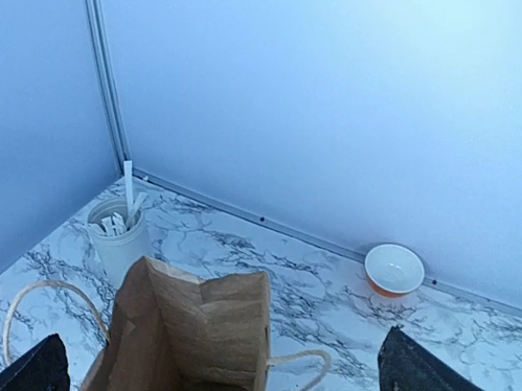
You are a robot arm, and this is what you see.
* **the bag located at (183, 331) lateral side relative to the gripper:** left
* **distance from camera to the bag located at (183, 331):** 39.2 cm
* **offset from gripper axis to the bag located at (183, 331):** left: 4.3 cm; down: 24.6 cm
